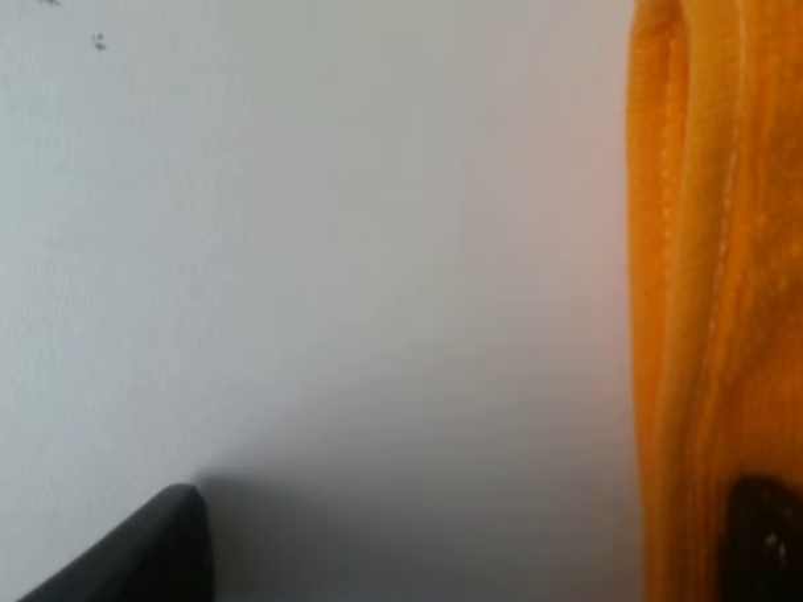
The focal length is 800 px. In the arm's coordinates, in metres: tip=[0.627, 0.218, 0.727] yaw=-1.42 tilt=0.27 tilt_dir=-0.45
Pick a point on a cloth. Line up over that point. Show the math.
Cloth: at (737, 79)
Where the gripper would land: (451, 515)
Error right in the image ≈ 0.033 m
Error up in the image ≈ 0.063 m
Image right, in the arm's axes = (cos(yaw), sin(yaw)) = (cos(-1.42), sin(-1.42)) = (0.150, -0.989)
Image up, in the arm's axes = (-sin(yaw), cos(yaw)) = (0.989, 0.150)
Move = error right · image right + error up · image up = 0.033 · (0.150, -0.989) + 0.063 · (0.989, 0.150) = (0.067, -0.023) m
New position = tip + move = (0.627, 0.218) + (0.067, -0.023) = (0.694, 0.195) m
Distance to move = √(0.067² + (-0.023)²) = 0.071 m
Lined up before the move (within 0.02 m)? 0.071 ≥ 0.02, so no
